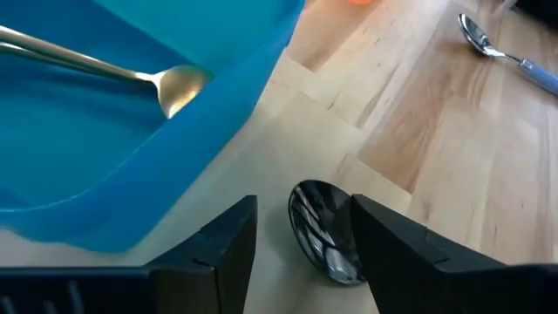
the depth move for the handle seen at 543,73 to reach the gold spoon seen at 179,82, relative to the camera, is closer
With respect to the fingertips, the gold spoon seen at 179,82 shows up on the left side of the frame.
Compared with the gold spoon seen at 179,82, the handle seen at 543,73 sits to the right in the photo.
